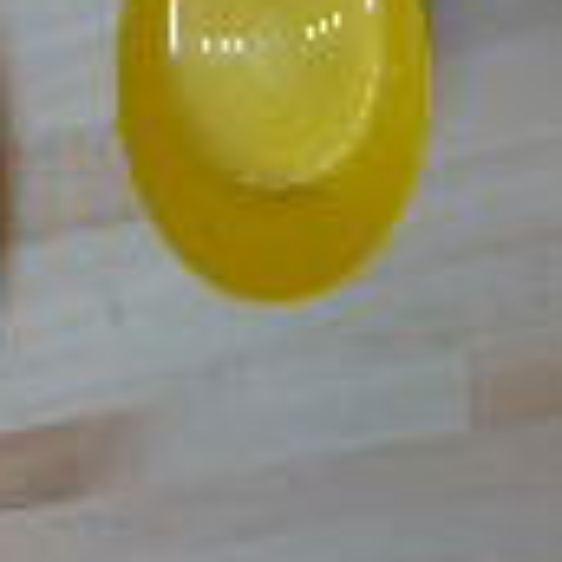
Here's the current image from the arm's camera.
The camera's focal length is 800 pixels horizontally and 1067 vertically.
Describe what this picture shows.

A shiny yellow dish with a wide rim, cut off by the top edge of the picture, sits on a pale wooden surface made of strips.

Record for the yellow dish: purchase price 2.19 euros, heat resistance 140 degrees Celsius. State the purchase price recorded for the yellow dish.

The recorded purchase price of the yellow dish is 2.19 euros.

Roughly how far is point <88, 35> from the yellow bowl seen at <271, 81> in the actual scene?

roughly 7.8 cm

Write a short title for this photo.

Yellow dish on pale wood

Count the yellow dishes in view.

There is one yellow dish.

